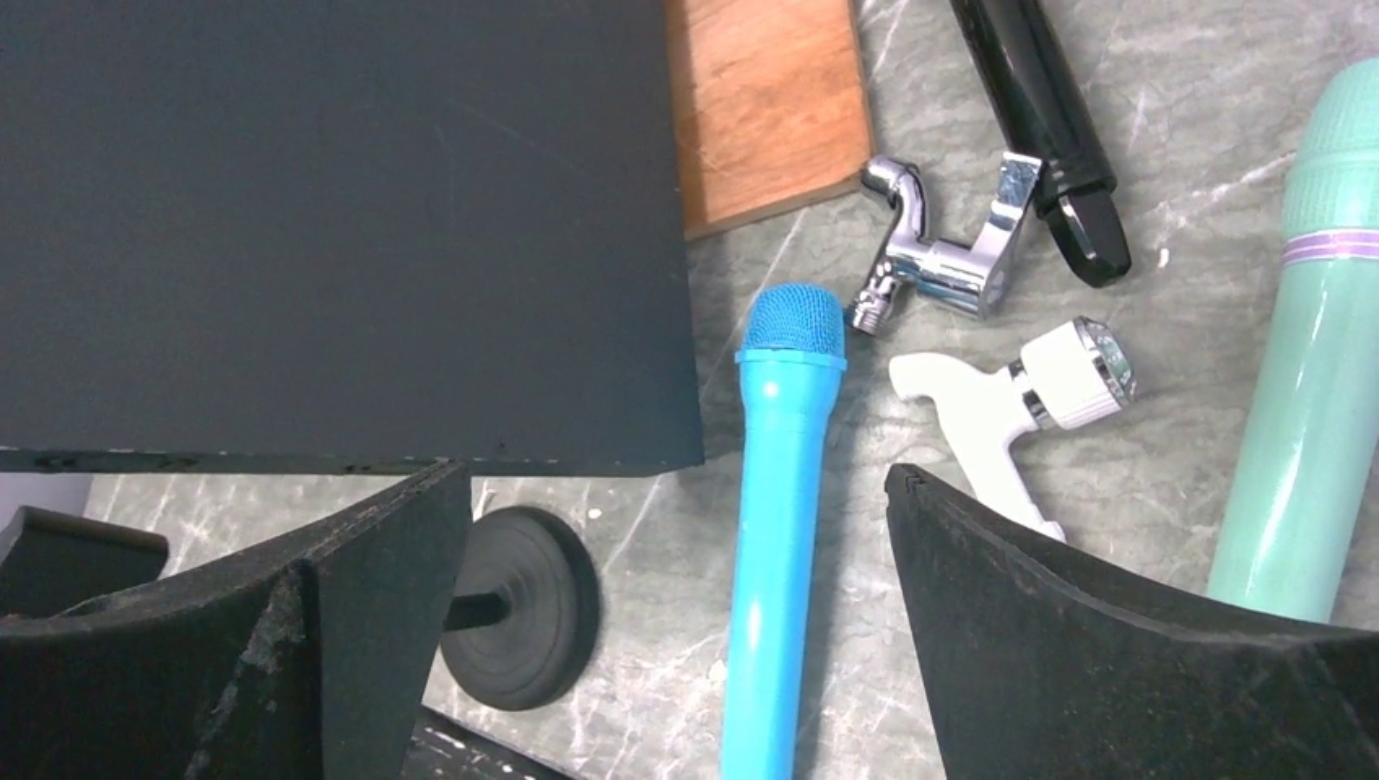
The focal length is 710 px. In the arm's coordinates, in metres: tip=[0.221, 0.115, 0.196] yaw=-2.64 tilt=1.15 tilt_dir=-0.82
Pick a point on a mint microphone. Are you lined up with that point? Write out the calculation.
Mint microphone: at (1321, 390)
Where the gripper would land if lowered straight down: (899, 508)
Gap right in the image ≈ 0.144 m
Gap up in the image ≈ 0.033 m
Image right, in the arm's axes = (cos(yaw), sin(yaw)) = (cos(-2.64), sin(-2.64)) = (-0.877, -0.481)
Image up, in the arm's axes = (-sin(yaw), cos(yaw)) = (0.481, -0.877)
Move = gap right * image right + gap up * image up = 0.144 * (-0.877, -0.481) + 0.033 * (0.481, -0.877) = (-0.110, -0.098) m
Goal = tip + move = (0.221, 0.115) + (-0.110, -0.098) = (0.111, 0.017) m
Distance to move = sqrt((-0.110)^2 + (-0.098)^2) = 0.147 m
Lined up (within 0.02 m)? 0.147 >= 0.02, so no
